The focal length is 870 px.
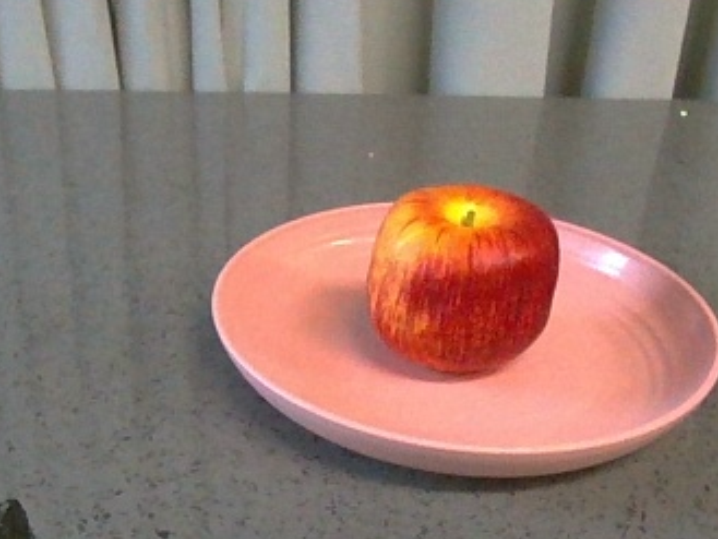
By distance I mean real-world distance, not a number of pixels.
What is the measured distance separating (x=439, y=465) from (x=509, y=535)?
0.030 metres

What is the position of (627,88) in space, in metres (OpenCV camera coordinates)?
(0.222, -0.149, 0.748)

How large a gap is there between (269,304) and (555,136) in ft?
1.163

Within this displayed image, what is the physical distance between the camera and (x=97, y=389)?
0.326m

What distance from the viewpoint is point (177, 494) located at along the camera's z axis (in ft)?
0.902

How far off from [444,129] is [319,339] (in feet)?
1.086

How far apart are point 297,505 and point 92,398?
9.8 centimetres

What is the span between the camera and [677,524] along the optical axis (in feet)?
0.904

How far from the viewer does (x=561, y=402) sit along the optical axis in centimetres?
32.6

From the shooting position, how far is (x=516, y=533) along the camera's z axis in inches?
10.52

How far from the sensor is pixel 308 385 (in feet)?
1.062

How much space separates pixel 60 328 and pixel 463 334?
17.6cm

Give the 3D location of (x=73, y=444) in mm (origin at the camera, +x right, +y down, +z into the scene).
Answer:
(-100, 61, 296)

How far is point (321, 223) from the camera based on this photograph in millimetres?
412

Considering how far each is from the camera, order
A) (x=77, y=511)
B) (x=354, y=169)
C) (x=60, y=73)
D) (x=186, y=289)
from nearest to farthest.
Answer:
(x=77, y=511)
(x=186, y=289)
(x=354, y=169)
(x=60, y=73)

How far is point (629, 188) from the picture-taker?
0.560 meters

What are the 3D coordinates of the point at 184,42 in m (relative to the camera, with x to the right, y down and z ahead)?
(-0.143, -0.184, 0.716)

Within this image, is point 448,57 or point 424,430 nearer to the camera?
point 424,430

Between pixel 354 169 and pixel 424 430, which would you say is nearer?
pixel 424 430

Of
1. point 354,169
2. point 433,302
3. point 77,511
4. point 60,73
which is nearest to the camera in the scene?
point 77,511

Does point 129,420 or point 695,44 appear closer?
point 129,420

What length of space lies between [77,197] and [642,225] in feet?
1.069

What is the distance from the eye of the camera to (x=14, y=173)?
53.7 centimetres
